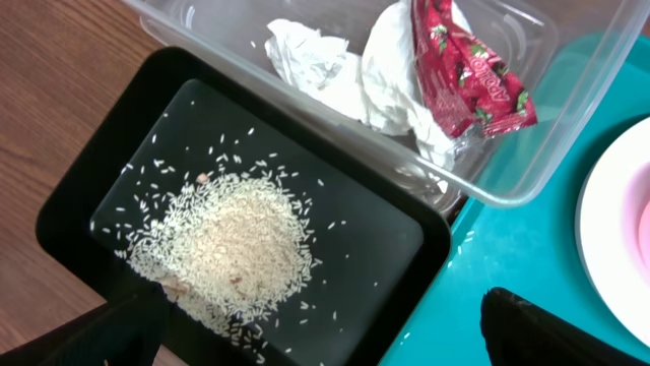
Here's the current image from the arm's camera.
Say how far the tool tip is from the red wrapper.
175mm

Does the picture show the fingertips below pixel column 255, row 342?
no

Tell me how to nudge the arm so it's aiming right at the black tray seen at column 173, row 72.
129mm to the left, 34mm up

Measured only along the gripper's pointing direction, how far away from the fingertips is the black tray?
219mm

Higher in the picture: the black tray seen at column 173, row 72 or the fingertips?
the black tray seen at column 173, row 72

